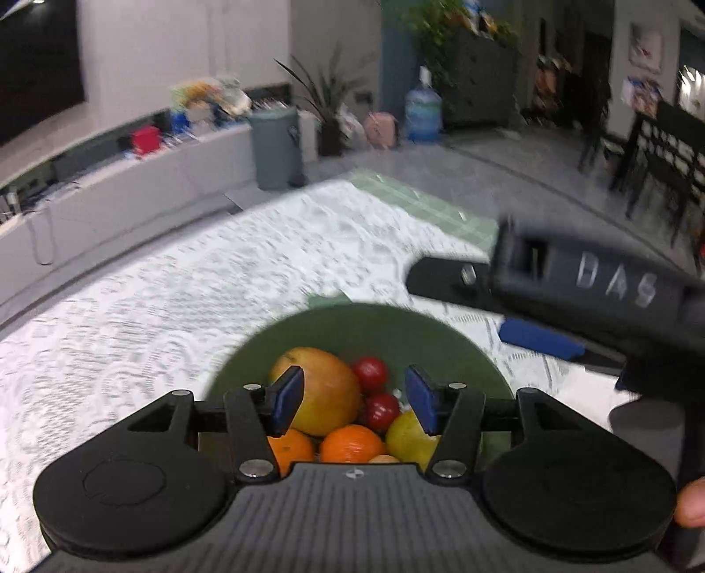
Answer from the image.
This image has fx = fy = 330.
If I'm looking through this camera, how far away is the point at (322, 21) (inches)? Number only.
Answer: 61.3
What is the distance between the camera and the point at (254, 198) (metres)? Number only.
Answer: 1.540
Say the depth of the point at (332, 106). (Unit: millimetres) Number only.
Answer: 1802
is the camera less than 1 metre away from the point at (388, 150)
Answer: No
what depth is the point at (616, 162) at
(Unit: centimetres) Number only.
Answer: 206.7
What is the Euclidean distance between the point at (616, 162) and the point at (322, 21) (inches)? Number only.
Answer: 105.4
